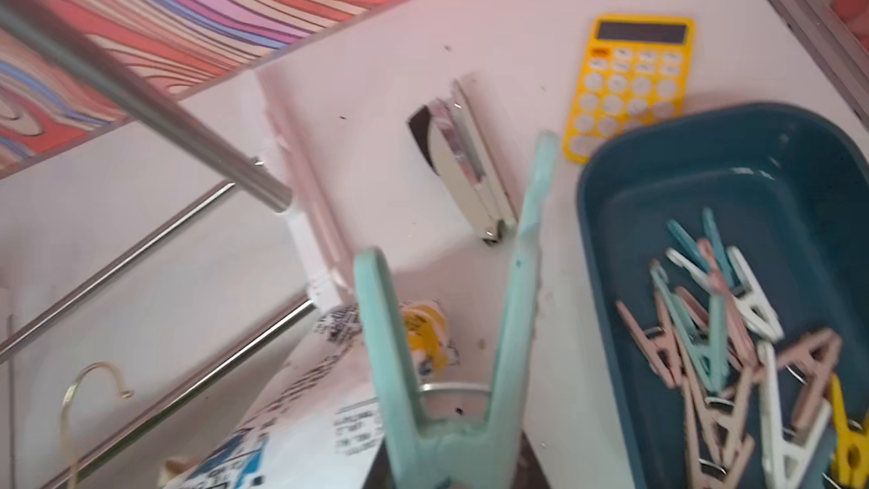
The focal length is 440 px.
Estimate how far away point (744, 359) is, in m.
0.278
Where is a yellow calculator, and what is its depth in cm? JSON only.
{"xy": [633, 83], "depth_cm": 38.8}
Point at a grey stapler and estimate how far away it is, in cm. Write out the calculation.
Pixel: (469, 163)
Edges: (442, 180), (490, 154)
Span in pixels = √((490 - 442)² + (180 - 154)²) = 55 px
Physical span ≈ 4.9 cm
Depth = focal length · physical span / span in pixels = 440 · 4.9 / 55 = 39.2 cm
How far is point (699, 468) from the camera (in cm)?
26.8
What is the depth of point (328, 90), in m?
0.517
